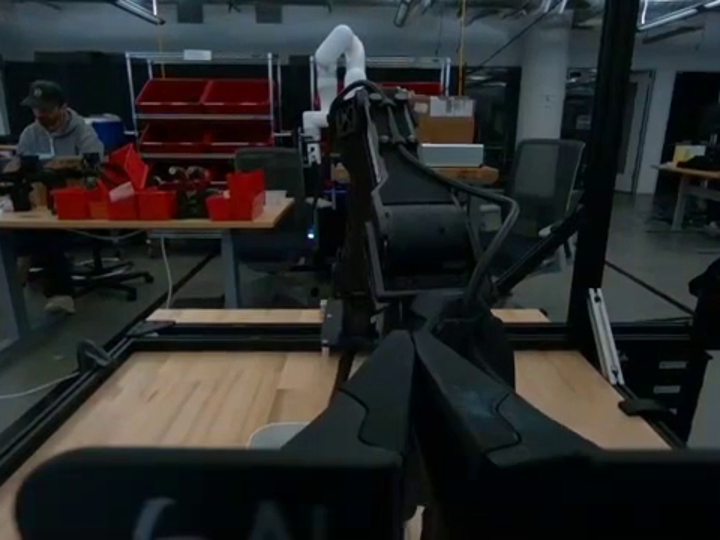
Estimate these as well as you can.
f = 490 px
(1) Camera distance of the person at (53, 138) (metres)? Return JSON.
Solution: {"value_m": 2.81}
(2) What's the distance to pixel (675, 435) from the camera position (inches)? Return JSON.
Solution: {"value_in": 22}
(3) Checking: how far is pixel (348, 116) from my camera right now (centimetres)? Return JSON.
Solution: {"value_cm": 48}
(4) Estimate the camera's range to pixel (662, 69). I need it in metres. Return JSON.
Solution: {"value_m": 4.89}
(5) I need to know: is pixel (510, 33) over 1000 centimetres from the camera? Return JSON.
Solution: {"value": false}
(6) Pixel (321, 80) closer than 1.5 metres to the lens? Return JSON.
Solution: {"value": false}
